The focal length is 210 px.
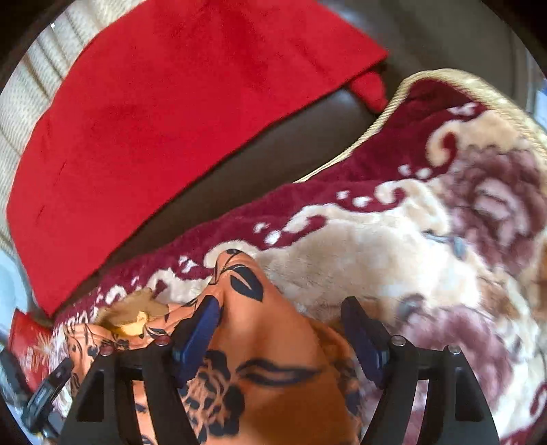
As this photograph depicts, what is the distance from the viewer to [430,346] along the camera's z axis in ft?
0.33

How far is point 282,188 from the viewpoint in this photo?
0.26 metres

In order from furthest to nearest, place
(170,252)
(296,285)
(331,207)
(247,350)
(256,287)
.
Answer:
(170,252)
(331,207)
(296,285)
(256,287)
(247,350)

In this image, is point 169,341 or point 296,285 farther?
point 296,285

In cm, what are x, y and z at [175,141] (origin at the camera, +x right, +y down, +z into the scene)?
(-14.7, -14.4, 25.8)

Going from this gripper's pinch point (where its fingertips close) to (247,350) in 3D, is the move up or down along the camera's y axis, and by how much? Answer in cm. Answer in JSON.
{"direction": "down", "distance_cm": 2.1}

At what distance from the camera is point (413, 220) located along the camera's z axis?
170 millimetres

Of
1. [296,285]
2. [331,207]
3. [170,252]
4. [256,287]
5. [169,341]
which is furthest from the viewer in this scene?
[170,252]

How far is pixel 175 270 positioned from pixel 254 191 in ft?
0.48

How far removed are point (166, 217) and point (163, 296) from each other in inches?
5.41

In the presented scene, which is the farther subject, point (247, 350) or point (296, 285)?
point (296, 285)

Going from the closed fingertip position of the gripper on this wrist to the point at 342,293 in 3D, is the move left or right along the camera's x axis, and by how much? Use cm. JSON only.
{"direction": "right", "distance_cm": 5.0}

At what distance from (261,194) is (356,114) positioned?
0.608 ft

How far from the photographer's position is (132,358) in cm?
6.0

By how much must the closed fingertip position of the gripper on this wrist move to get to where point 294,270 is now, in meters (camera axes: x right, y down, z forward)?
(0.014, -0.010, 0.047)

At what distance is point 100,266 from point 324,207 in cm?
45.1

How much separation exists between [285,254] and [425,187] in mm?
174

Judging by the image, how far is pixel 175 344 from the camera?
2.78 inches

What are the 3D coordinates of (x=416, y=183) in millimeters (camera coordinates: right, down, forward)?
(159, -63, 193)

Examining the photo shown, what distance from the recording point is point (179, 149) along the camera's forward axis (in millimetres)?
262

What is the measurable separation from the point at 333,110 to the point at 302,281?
0.24m

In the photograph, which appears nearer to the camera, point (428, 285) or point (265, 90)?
point (428, 285)

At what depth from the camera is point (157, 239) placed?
11.94 inches

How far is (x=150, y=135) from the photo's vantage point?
0.25 m

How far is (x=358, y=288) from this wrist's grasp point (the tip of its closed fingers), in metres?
0.07

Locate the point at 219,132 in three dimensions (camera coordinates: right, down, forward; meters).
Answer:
(-0.078, -0.148, 0.255)

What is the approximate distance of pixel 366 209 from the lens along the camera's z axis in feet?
0.64
